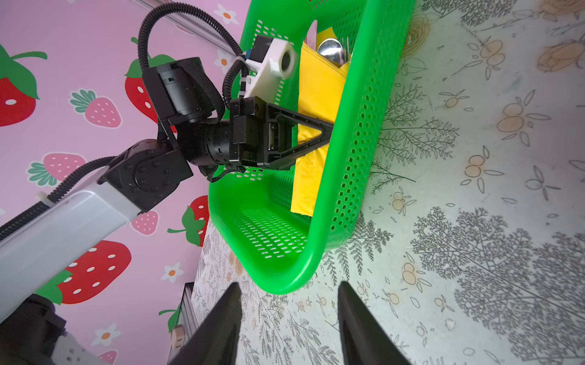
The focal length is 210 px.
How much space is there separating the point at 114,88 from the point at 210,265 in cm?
47.4

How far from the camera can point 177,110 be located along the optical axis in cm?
23.4

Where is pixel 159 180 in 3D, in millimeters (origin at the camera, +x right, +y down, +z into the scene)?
(-148, 3, 233)

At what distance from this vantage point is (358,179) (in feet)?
0.64

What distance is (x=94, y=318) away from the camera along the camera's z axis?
55.1 centimetres

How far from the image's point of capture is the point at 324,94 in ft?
0.71

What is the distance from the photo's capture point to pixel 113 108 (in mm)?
500

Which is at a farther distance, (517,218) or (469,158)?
(469,158)

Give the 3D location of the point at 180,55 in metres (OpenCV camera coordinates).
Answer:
(-0.300, -0.317, 0.564)

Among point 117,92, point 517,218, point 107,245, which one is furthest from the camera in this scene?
point 107,245

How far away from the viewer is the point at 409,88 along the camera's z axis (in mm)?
206

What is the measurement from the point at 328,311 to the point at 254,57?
11.37 inches

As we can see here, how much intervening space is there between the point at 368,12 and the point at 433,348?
9.31 inches

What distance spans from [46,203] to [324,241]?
0.27 metres

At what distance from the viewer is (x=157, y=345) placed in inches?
25.97

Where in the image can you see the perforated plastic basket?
(357, 142)

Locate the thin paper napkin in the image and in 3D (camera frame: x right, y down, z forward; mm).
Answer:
(319, 94), at (32, -83, 219)

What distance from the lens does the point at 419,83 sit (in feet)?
0.65

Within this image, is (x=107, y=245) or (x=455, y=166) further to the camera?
(x=107, y=245)
